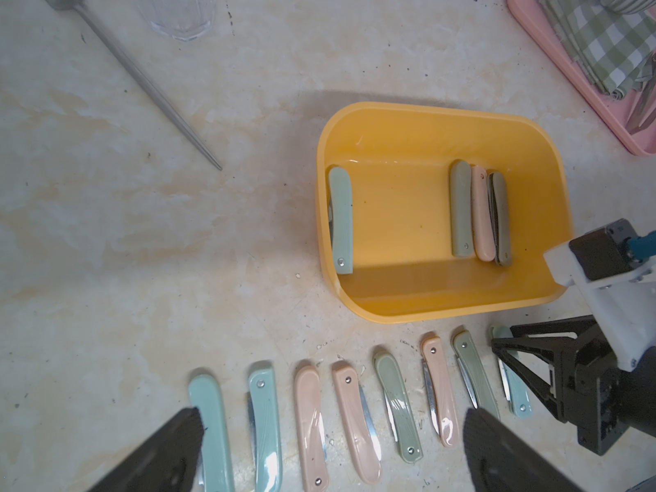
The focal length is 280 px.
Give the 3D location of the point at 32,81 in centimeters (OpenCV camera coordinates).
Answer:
(-23.7, -12.3, 21.6)

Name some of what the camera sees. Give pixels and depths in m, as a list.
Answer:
- teal knife [518,395]: 0.289 m
- olive-green knife [460,208]: 0.294 m
- beige marbled tabletop [92,212]: 0.215 m
- shallow yellow plastic storage box [431,113]: 0.237 m
- pale green knife [341,219]: 0.259 m
- grey-green knife [501,221]: 0.302 m

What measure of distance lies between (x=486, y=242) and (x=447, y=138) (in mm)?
109

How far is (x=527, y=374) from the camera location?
0.835ft

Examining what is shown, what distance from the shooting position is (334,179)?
0.862 feet

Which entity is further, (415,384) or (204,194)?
(415,384)

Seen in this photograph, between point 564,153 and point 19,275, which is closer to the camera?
point 19,275

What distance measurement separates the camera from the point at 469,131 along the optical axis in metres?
0.27

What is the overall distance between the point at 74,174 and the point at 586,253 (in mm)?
394

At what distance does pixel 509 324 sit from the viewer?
30.7 cm

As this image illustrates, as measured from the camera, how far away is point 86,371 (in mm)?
200

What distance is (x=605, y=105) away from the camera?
14.86 inches

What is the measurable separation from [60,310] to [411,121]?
314 millimetres

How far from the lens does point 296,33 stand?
0.938ft

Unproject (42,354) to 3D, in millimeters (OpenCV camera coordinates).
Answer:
(-211, 75, 194)

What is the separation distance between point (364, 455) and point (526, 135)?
0.31 metres

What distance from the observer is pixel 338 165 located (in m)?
0.27
